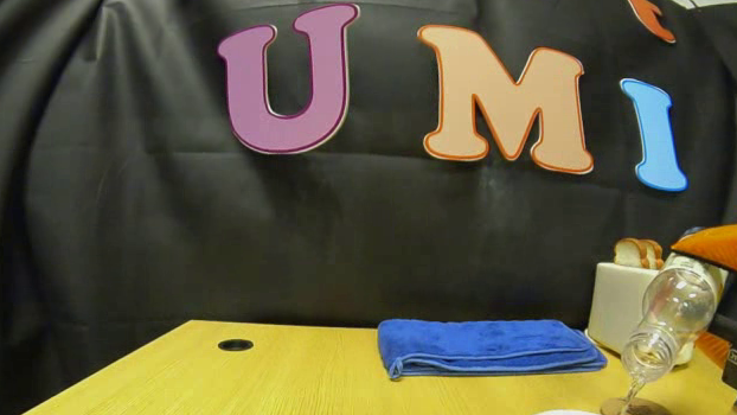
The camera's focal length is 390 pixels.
Q: I want to know how far the spot at pixel 431,298 is from the camera. Answer in centimetres. Tell me briefly.
A: 63.1 cm.
Q: camera to the spot at pixel 540,251 distance pls
Answer in centimetres. Answer in a sentence.
A: It's roughly 63.6 cm from the lens.
Q: How much greater is the camera distance to the spot at pixel 232,102 than to the spot at pixel 455,412? Answer in centimetres. Tell me briefly.
A: 32.0 cm farther.
Q: I'd like the distance from the camera to the spot at pixel 19,352. Answer in centimetres. Answer in a sentence.
A: The depth is 40.7 cm.
Q: How far apart are the spot at pixel 425,173 and the spot at pixel 232,102 in real space, point to point? Answer in centimetres. Tell me briefly.
A: Estimated: 36.9 cm.
Q: Estimate depth: the spot at pixel 425,173. Answer in centimetres. Tell me briefly.
A: Maybe 64.2 cm.
Q: depth from camera for the spot at pixel 480,151
Answer in centimetres. Answer in a sentence.
A: The depth is 63.7 cm.
